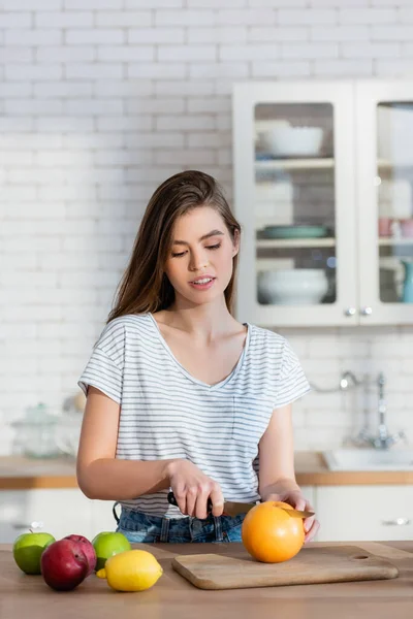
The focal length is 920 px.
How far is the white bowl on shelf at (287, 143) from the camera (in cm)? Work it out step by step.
Opposite edges: (259, 141), (322, 141)
Physical span: about 24.4 cm
Apparent span = 322 - 259 = 63 px
Depth = focal length * physical span / apparent span = 920 * 24.4 / 63 = 356.3 cm
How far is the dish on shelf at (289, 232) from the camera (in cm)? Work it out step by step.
Opposite edges: (257, 233), (329, 231)
Physical span: about 27.9 cm
Apparent span = sqrt((329 - 257)^2 + (233 - 231)^2) = 72 px
Depth = focal length * physical span / apparent span = 920 * 27.9 / 72 = 356.5 cm
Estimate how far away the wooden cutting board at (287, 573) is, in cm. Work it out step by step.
Opposite edges: (176, 572), (386, 559)
Physical span: about 36.9 cm
Apparent span = sqrt((386 - 176)^2 + (572 - 559)^2) = 210 px
Depth = focal length * physical span / apparent span = 920 * 36.9 / 210 = 161.7 cm
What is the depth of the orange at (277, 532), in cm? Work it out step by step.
Opposite edges: (241, 532), (304, 532)
Physical span: about 11.3 cm
Apparent span = 304 - 241 = 63 px
Depth = focal length * physical span / apparent span = 920 * 11.3 / 63 = 165.0 cm
